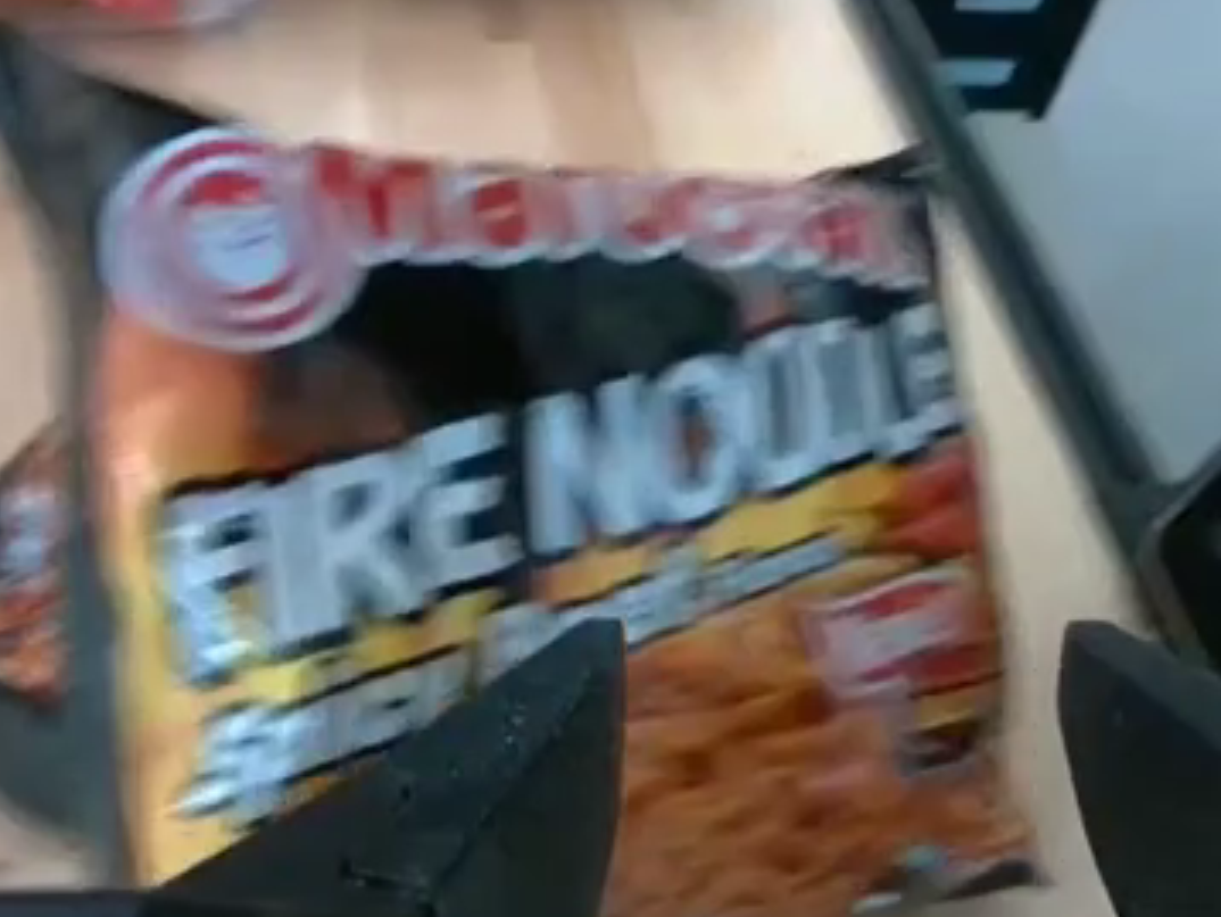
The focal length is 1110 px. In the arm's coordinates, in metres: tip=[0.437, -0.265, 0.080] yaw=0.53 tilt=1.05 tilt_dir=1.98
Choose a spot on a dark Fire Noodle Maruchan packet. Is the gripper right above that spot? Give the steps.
Dark Fire Noodle Maruchan packet: pixel (499, 400)
Where the gripper would land: (798, 756)
Error right in the image ≈ -0.039 m
Error up in the image ≈ 0.027 m
Image right, in the arm's axes = (cos(yaw), sin(yaw)) = (cos(0.53), sin(0.53)) = (0.863, 0.506)
Image up, in the arm's axes = (-sin(yaw), cos(yaw)) = (-0.506, 0.863)
Move = error right × image right + error up × image up = -0.039 × (0.863, 0.506) + 0.027 × (-0.506, 0.863) = (-0.047, 0.004) m
New position = tip + move = (0.437, -0.265) + (-0.047, 0.004) = (0.390, -0.261) m
Length of the move = √((-0.047)² + 0.004²) = 0.047 m
Lined up (within 0.02 m)? 0.047 ≥ 0.02, so no
